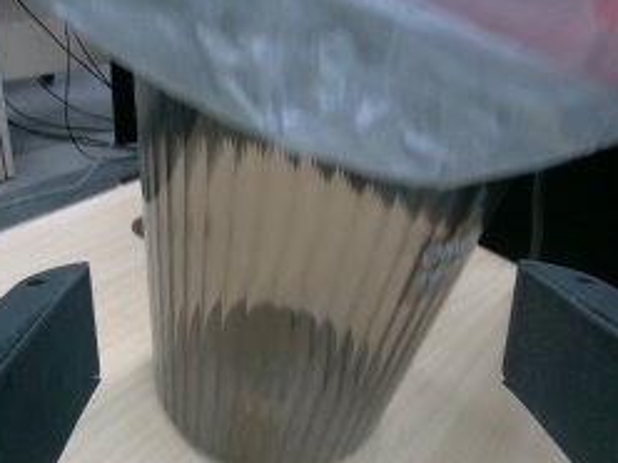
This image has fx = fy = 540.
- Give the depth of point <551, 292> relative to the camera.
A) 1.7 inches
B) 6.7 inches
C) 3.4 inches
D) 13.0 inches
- C) 3.4 inches
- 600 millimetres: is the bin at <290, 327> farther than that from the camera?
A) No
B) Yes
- A) No
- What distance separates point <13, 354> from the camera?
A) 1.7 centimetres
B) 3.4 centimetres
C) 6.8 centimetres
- C) 6.8 centimetres
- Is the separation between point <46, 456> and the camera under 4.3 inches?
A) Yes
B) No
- A) Yes
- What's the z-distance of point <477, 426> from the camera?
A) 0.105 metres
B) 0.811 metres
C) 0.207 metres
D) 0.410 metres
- D) 0.410 metres
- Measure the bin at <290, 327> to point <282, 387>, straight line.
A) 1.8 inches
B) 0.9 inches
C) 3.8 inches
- A) 1.8 inches
